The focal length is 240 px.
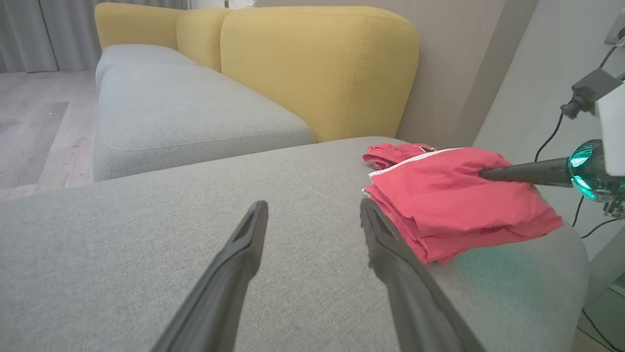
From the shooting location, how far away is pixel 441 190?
0.275 m

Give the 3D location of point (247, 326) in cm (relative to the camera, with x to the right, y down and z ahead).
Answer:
(-4.8, 10.5, 17.7)

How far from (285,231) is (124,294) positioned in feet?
0.487

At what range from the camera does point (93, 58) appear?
102.78 inches

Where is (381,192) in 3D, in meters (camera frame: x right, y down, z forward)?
(0.089, 0.008, 0.309)

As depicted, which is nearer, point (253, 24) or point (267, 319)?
point (267, 319)

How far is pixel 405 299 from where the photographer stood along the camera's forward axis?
0.064 metres

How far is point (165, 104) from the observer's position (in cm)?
65.2

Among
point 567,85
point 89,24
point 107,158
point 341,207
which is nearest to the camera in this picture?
point 341,207

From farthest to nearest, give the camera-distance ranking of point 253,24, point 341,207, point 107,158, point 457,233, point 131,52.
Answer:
1. point 131,52
2. point 253,24
3. point 107,158
4. point 341,207
5. point 457,233

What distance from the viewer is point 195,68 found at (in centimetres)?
125.3

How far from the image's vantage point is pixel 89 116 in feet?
4.809

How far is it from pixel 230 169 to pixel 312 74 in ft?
1.767

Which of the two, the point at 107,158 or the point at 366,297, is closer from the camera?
the point at 366,297

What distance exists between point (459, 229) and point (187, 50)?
2.391m

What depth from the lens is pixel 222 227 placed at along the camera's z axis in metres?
0.256

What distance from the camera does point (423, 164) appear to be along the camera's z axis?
0.308 metres

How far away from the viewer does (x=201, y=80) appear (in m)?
0.960

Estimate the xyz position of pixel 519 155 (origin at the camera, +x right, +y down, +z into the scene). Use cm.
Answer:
(71.9, -10.6, 80.3)

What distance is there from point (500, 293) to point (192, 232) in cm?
33.5

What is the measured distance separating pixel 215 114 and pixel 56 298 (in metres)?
0.553

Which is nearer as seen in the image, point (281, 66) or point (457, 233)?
point (457, 233)

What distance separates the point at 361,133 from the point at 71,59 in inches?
139.86
